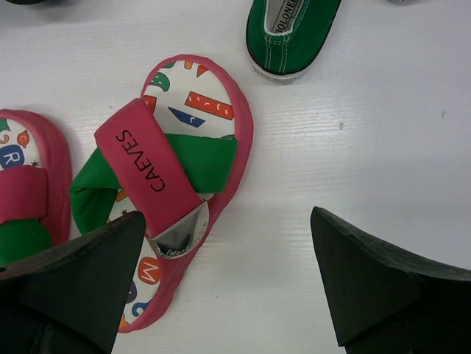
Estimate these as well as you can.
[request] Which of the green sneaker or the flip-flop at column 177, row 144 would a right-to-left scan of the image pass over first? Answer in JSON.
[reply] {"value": "the green sneaker"}
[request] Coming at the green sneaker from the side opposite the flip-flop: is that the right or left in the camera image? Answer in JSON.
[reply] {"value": "right"}
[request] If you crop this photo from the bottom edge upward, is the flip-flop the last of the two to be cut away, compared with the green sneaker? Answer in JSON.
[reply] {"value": "no"}
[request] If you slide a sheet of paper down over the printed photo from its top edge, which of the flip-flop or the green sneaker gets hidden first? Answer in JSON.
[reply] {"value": "the green sneaker"}
